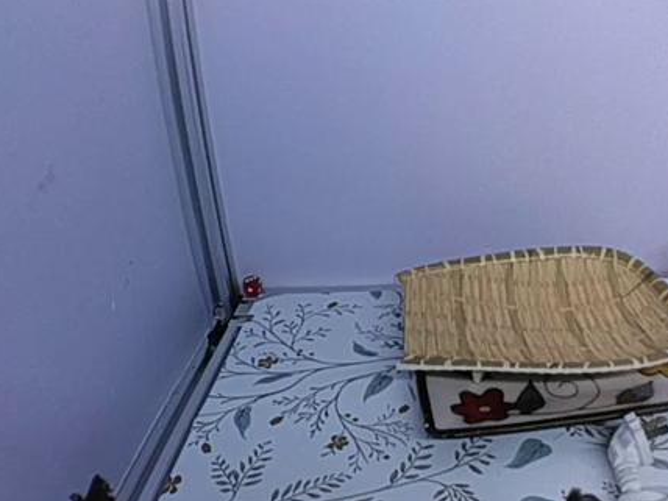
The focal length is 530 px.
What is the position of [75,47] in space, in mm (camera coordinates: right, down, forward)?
(-175, -138, 315)

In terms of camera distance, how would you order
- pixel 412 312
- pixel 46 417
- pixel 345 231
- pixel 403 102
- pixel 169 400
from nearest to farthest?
pixel 46 417, pixel 412 312, pixel 169 400, pixel 403 102, pixel 345 231

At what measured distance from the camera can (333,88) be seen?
45.8 centimetres

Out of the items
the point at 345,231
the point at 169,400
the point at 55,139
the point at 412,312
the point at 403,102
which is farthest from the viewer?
the point at 345,231

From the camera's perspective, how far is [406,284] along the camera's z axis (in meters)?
0.413

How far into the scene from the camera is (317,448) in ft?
1.025

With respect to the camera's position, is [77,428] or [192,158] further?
[192,158]

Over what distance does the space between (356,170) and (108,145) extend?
224 millimetres

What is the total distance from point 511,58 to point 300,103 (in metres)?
0.192

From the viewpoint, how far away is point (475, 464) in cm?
28.5

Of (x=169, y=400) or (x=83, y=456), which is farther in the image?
(x=169, y=400)

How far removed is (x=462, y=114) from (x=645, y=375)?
0.266 m

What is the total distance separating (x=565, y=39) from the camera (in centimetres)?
41.0

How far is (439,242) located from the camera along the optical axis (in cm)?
50.5

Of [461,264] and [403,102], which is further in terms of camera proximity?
[403,102]

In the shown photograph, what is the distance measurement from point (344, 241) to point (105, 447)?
29.1 centimetres

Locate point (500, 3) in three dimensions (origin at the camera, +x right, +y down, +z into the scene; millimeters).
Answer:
(141, -211, 407)

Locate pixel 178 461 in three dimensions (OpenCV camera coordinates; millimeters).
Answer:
(-99, 134, 311)

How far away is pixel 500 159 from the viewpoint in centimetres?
46.4

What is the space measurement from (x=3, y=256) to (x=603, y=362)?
35.1 cm

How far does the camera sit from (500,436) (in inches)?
11.90

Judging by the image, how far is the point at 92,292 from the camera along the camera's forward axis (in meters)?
0.341

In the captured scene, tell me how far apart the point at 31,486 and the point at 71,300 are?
121 millimetres
